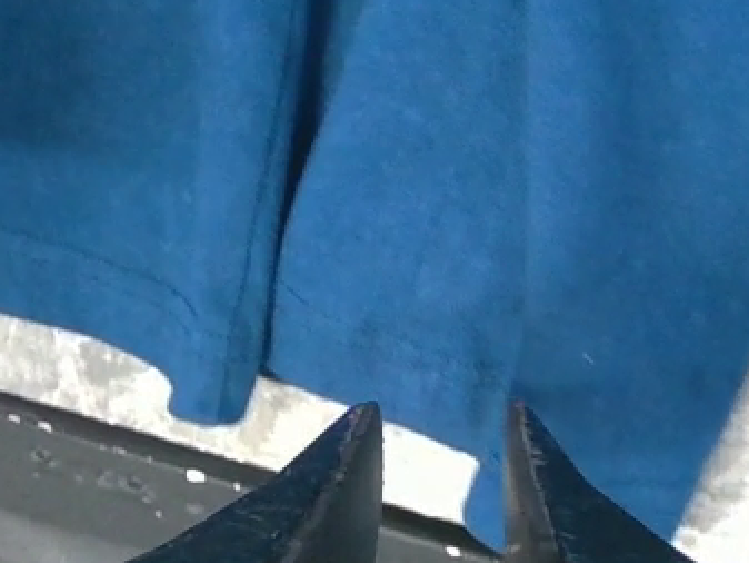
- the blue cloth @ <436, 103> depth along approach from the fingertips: 7 cm
